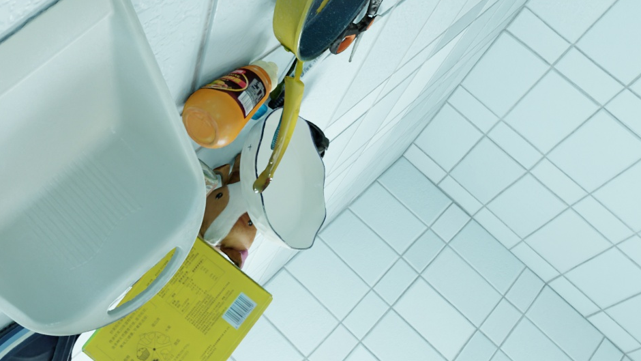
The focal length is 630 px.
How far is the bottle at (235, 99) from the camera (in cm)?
70.7
